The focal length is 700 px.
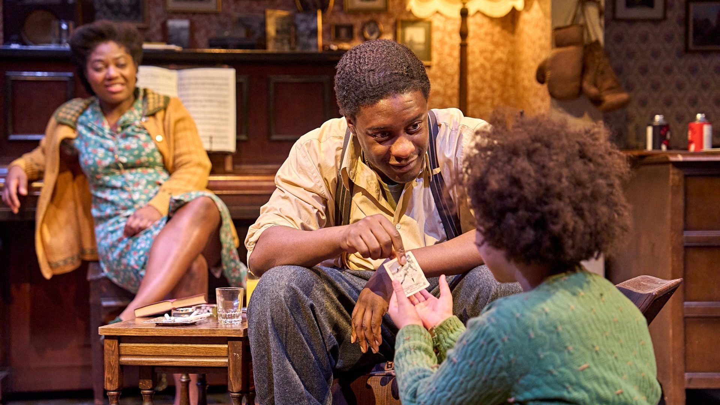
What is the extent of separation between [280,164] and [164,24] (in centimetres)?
157

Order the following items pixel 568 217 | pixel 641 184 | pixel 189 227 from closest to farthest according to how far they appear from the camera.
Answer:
1. pixel 568 217
2. pixel 189 227
3. pixel 641 184

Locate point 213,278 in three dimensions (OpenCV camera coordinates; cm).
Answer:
(-79, 41, 376)

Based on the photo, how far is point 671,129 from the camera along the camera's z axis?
498cm

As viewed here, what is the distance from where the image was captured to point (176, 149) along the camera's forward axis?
3.60 m

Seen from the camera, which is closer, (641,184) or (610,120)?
(641,184)

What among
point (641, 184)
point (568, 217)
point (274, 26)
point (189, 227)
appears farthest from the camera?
point (274, 26)

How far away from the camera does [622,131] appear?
195 inches

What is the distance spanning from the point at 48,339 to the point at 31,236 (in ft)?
1.88

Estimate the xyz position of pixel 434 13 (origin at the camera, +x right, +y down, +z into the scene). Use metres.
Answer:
(0.49, -1.24, 4.60)

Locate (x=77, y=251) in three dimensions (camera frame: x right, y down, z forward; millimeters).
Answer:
(-1451, 253, 3590)

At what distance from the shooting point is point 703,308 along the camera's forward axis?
11.1ft

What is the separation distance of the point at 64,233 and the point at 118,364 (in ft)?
5.36

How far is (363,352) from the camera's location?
70.6 inches

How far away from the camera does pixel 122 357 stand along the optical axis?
2152mm

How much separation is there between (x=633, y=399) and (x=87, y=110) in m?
3.18

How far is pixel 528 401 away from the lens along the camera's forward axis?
1.23m

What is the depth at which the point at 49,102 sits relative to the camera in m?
4.09

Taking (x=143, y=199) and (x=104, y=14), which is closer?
(x=143, y=199)

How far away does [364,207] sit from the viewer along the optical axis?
7.28ft

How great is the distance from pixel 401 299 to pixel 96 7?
406 cm

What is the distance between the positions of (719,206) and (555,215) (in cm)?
254

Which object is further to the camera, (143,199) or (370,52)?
(143,199)
